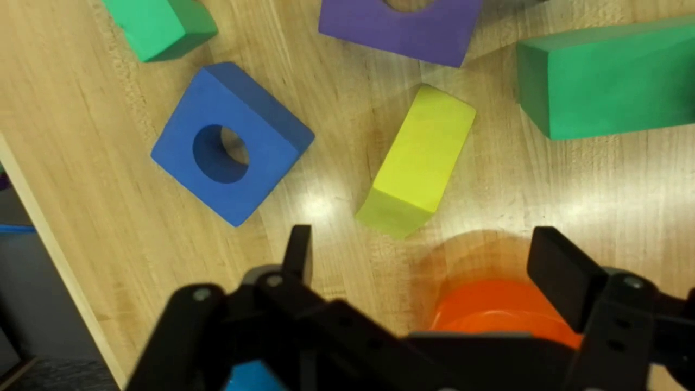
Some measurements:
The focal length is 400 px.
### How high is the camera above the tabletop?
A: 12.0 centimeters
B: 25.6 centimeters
B

